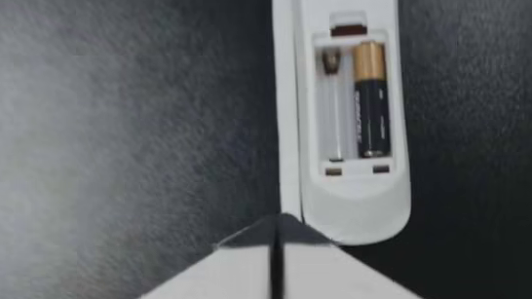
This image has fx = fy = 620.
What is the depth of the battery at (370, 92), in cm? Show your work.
Actual span ≈ 4.9 cm
Edges: (368, 42), (374, 156)
Span in the image = √((374 - 368)² + (156 - 42)²) = 114 px
Depth = focal length × actual span / span in the image = 620 × 4.9 / 114 = 26.6 cm
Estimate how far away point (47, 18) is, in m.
0.295
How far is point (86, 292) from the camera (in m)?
0.283
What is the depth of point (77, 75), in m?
0.292
